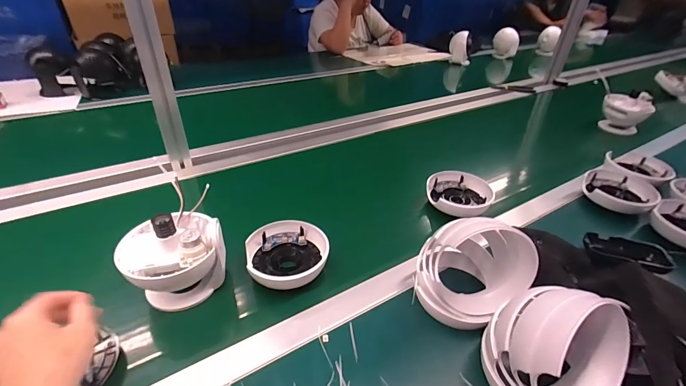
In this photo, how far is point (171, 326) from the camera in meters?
0.47

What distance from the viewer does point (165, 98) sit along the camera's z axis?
2.061 feet

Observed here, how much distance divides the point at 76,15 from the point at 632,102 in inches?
105.28

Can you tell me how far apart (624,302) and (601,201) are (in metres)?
0.31

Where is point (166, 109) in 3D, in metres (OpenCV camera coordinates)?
(-0.334, -0.158, 0.638)

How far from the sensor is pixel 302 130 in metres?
0.93

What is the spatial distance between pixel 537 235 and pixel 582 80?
3.714 feet

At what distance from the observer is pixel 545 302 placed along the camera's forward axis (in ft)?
1.06

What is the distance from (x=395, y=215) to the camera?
933 mm

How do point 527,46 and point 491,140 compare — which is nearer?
point 491,140

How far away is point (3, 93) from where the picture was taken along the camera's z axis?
0.98 m

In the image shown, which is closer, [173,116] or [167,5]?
[173,116]

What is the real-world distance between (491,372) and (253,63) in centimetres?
180.2

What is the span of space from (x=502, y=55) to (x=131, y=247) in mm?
1883

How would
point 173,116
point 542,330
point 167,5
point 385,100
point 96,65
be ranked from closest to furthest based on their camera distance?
point 542,330 → point 173,116 → point 96,65 → point 385,100 → point 167,5

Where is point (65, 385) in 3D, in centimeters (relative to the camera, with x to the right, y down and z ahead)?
(-21.2, 14.7, 25.6)

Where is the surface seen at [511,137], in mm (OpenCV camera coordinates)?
(709, -233, 1416)

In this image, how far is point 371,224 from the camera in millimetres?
956

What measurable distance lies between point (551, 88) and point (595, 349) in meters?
1.27

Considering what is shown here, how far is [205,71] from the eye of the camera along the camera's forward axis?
1.69 m

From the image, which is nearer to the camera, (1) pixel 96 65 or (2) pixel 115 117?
(1) pixel 96 65

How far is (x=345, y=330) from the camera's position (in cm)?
40.6

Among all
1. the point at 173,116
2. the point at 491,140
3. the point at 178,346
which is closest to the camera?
the point at 178,346
